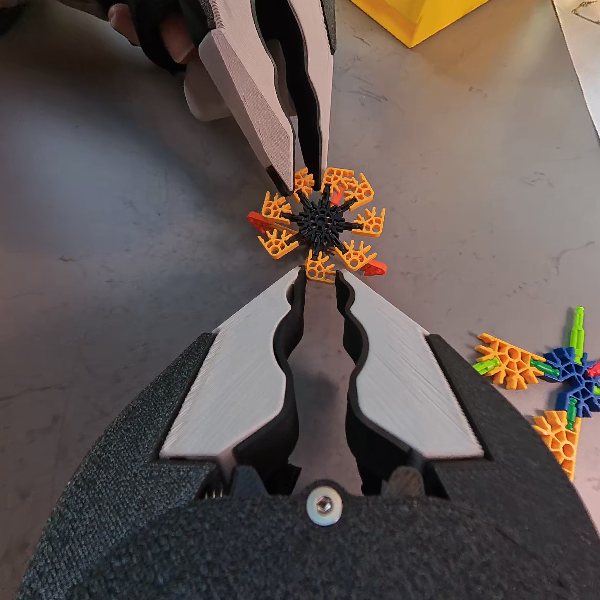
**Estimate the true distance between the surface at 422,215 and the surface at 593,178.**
About 14.5 cm, straight-line.

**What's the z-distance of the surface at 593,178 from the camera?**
It's roughly 21.7 cm from the lens.

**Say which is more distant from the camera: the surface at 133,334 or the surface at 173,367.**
I think the surface at 133,334.

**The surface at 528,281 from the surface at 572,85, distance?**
My estimate is 20.3 cm.

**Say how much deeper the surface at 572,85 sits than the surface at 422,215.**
5.4 cm farther.

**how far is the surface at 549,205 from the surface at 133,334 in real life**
Around 27.3 cm, point to point.

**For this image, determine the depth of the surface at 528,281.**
Somewhere near 18.4 cm.

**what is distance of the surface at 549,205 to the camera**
Around 20.6 cm.

